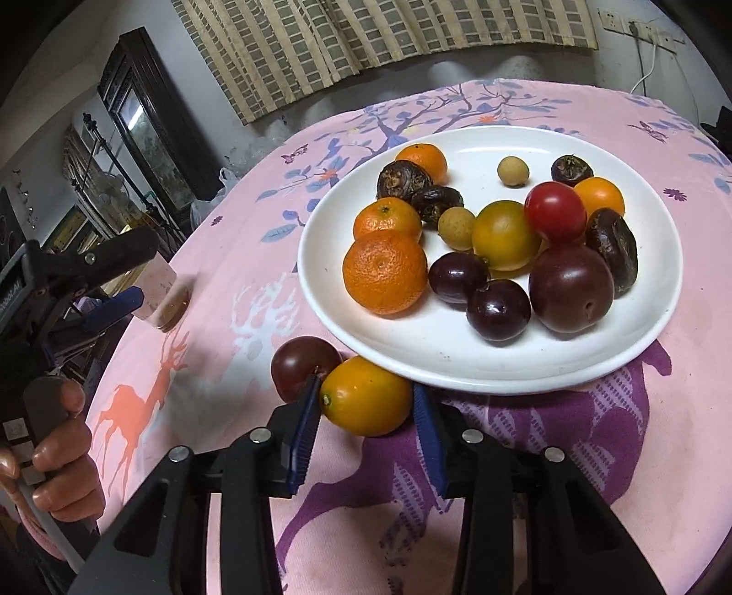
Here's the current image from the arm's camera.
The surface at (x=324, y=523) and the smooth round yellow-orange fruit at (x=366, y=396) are 7 centimeters apart.
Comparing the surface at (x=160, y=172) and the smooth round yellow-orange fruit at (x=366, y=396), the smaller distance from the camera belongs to the smooth round yellow-orange fruit at (x=366, y=396).
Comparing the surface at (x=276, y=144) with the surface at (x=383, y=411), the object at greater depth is the surface at (x=276, y=144).
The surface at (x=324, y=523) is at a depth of 11 centimeters.
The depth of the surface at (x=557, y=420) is 9 centimeters.
